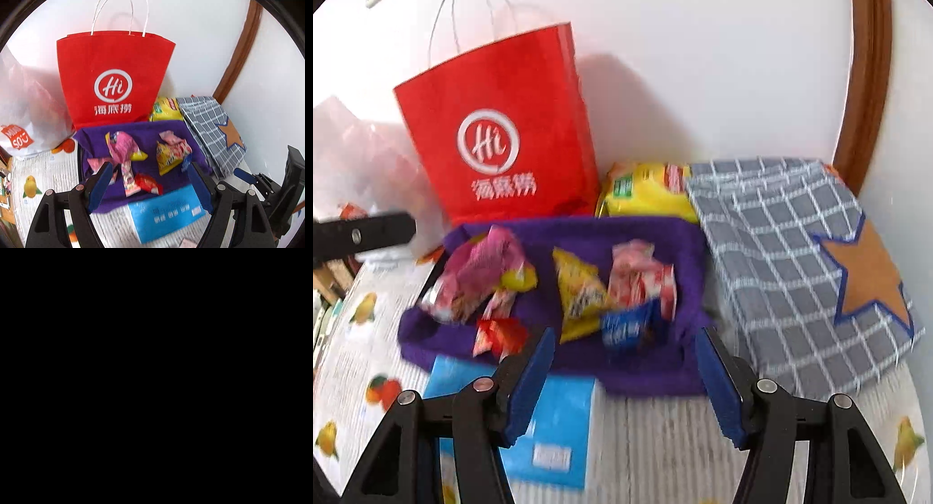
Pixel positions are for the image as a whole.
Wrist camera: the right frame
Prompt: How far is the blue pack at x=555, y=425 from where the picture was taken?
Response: 15.8 cm.

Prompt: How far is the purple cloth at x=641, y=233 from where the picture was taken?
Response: 34.1 cm.

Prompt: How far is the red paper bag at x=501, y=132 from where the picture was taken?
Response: 27.2 cm.

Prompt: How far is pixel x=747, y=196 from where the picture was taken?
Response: 34.1 cm.

